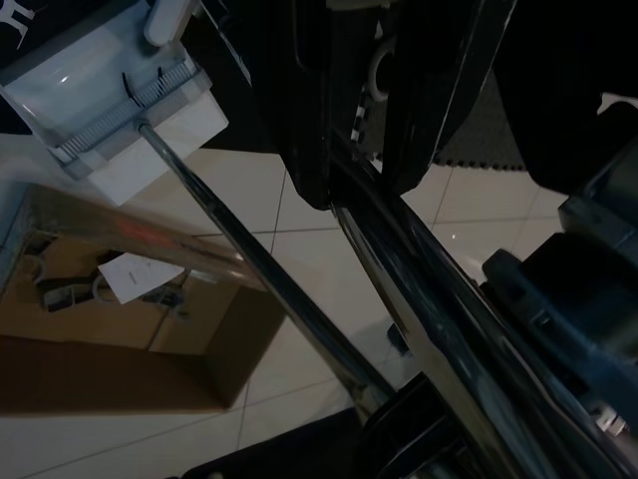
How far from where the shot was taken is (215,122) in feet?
1.827

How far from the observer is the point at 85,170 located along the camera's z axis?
0.506 m

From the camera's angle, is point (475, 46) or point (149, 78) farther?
point (149, 78)

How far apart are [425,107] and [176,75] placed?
1.711ft

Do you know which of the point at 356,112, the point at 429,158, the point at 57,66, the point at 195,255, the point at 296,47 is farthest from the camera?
the point at 356,112

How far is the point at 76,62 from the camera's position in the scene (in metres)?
0.497

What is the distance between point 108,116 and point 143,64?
0.082 metres

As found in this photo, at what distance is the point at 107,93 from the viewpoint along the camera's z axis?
521 millimetres

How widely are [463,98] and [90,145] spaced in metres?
0.543

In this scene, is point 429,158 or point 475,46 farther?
point 429,158

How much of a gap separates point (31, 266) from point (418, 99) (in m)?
0.652

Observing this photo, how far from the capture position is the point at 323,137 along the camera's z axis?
0.248ft

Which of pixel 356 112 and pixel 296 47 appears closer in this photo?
pixel 296 47

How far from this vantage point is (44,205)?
0.492 metres

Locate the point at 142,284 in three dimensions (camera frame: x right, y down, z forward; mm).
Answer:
(-284, 68, 645)

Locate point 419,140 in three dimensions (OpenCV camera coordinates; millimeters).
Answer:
(20, -20, 77)

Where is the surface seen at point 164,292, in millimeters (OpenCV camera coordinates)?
(-267, 88, 698)

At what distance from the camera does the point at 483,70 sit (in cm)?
6.7

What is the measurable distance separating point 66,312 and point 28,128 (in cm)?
28.3

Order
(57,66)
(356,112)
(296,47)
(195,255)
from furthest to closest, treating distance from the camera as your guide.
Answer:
(356,112), (195,255), (57,66), (296,47)

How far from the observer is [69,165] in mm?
497

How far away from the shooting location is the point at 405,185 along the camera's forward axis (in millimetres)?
93

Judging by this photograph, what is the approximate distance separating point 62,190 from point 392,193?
605 millimetres
